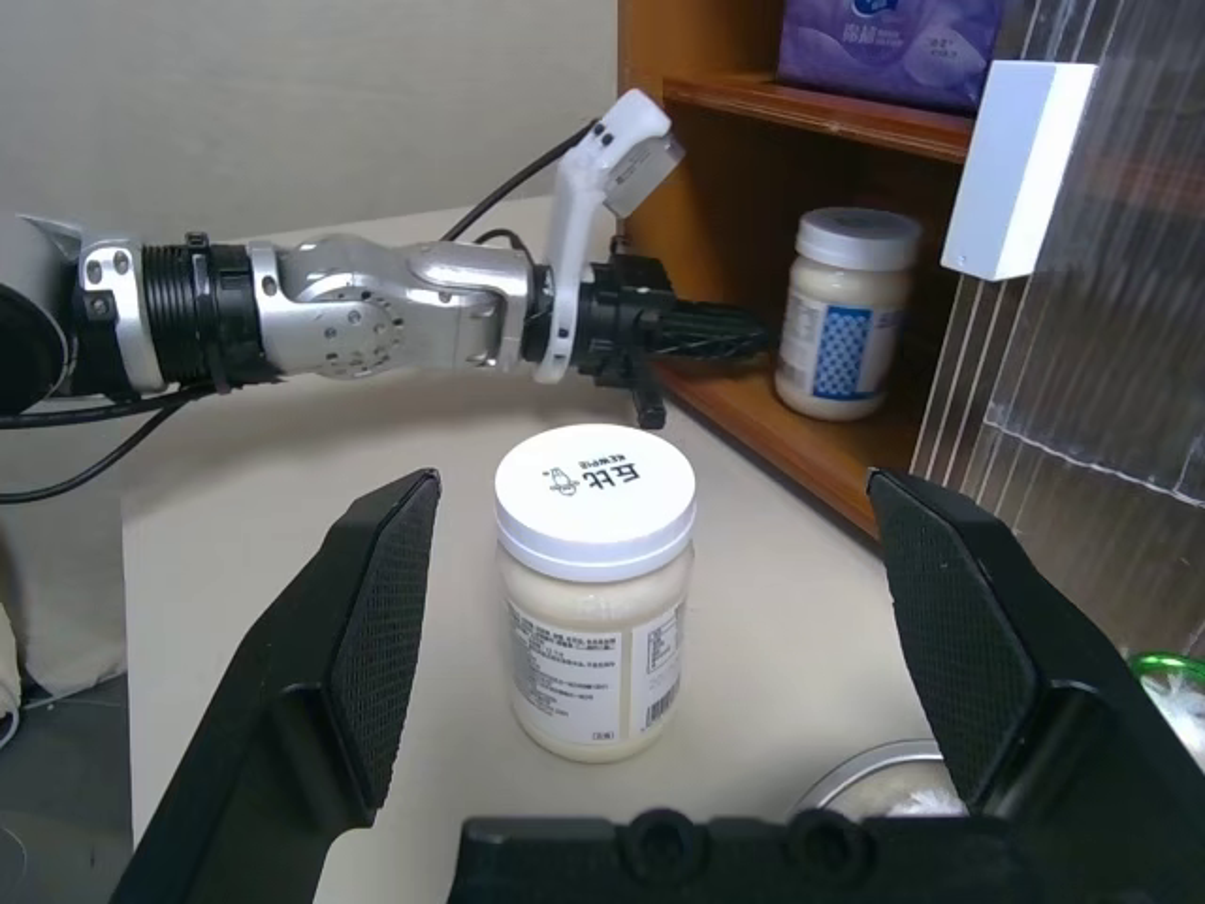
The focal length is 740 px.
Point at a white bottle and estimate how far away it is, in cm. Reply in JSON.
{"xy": [851, 281], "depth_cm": 30.2}
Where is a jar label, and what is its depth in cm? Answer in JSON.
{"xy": [838, 349], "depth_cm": 31.8}
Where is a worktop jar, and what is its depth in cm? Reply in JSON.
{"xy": [595, 498], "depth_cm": 19.0}
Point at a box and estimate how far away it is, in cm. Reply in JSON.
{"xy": [906, 51], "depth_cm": 26.6}
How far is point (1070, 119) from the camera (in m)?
0.181
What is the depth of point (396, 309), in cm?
30.3
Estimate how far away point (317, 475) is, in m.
0.335
